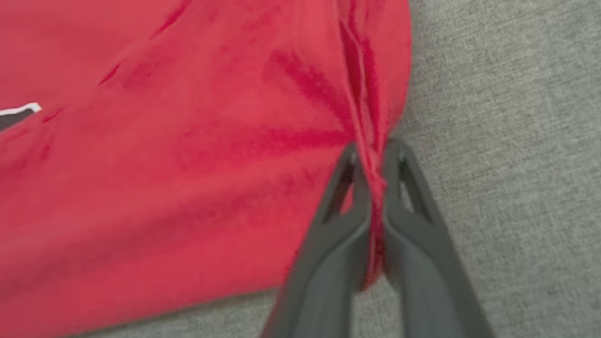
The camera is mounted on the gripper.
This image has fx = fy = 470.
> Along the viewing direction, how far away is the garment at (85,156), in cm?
16.9
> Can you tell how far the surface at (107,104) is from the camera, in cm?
17.0
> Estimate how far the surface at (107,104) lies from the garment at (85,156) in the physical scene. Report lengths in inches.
0.8
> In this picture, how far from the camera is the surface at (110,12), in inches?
7.6
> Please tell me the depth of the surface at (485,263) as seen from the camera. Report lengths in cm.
11.4
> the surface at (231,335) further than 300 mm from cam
No
